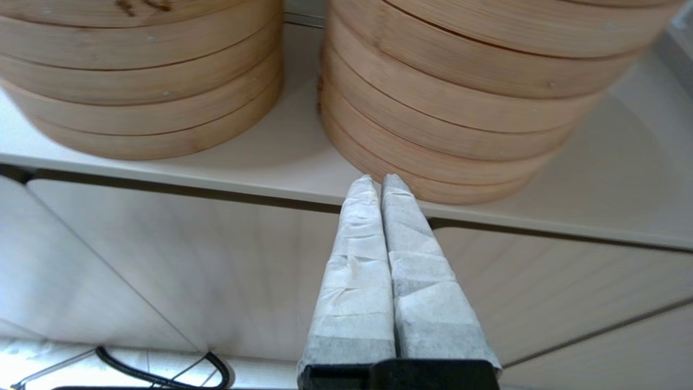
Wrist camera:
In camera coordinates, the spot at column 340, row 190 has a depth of 318 mm.
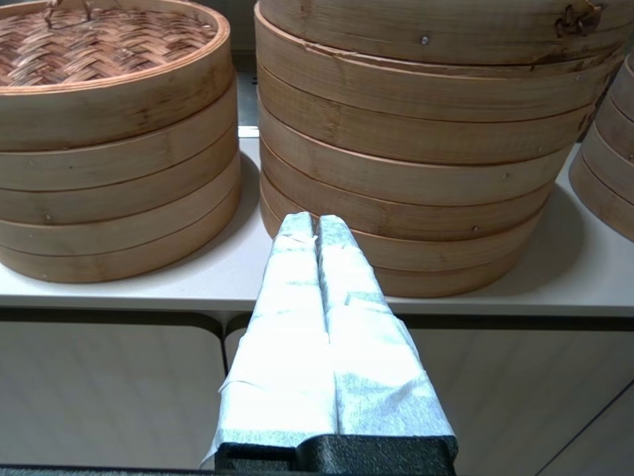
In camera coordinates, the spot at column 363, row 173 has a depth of 320 mm.
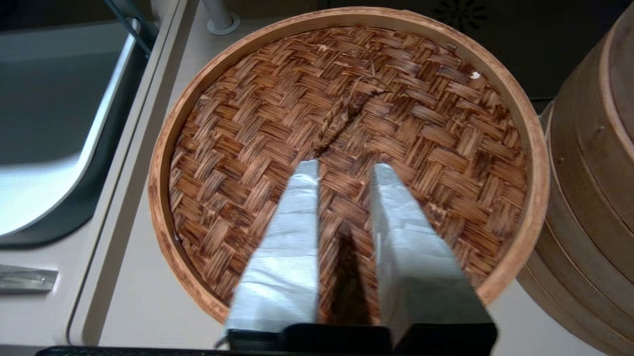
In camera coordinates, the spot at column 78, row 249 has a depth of 394 mm.
